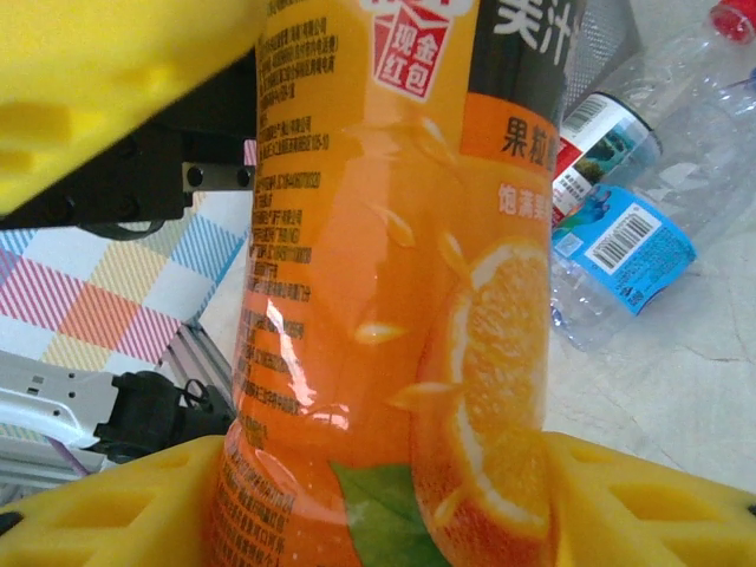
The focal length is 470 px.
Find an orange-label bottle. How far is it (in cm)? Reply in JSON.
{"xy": [384, 442], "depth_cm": 6.1}
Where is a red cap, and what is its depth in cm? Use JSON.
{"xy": [734, 26], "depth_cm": 29.0}
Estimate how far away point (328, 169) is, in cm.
6.4
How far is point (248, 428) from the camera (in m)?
0.07
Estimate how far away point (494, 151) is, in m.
0.07
